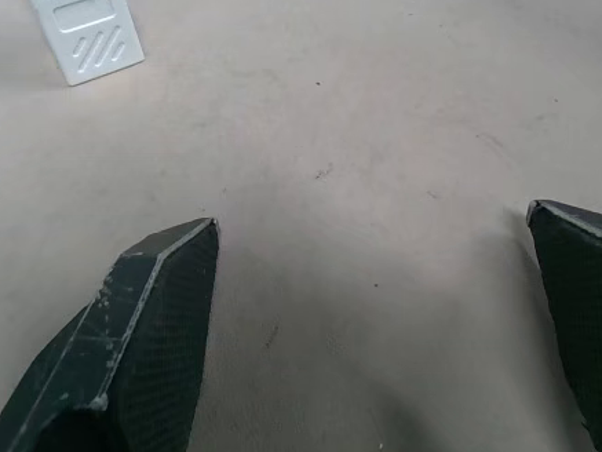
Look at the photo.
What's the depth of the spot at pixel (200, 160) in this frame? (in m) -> 0.124 m
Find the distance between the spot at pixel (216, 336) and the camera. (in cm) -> 9.8 cm
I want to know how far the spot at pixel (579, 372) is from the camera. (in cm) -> 7.7 cm
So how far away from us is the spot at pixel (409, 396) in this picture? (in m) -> 0.089 m
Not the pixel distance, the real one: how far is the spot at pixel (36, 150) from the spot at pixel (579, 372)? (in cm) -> 12.0 cm
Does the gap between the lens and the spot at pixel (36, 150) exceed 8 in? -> no
